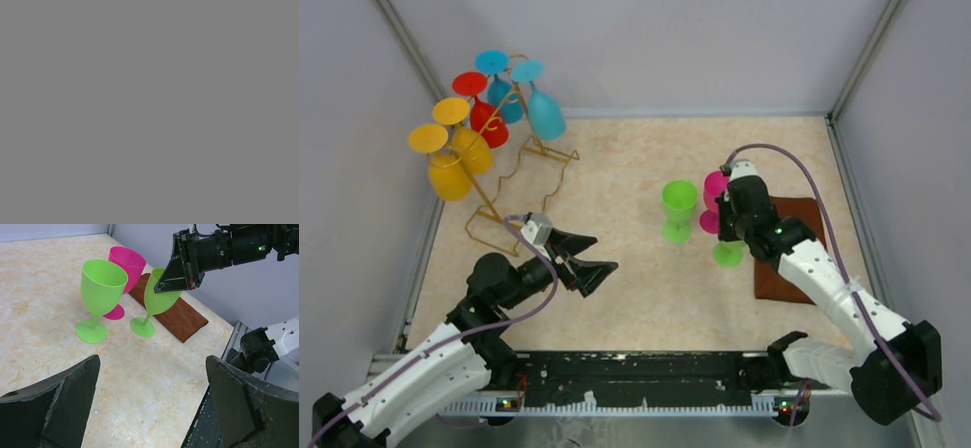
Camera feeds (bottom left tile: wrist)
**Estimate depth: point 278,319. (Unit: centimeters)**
68.6 cm.

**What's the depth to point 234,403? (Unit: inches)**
3.8 in.

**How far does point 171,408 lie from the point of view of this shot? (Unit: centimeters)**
38.8 cm.

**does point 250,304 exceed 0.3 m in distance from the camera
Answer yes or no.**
Yes.

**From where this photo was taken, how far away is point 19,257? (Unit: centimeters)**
50.6 cm.

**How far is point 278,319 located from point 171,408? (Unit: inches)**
22.6 in.

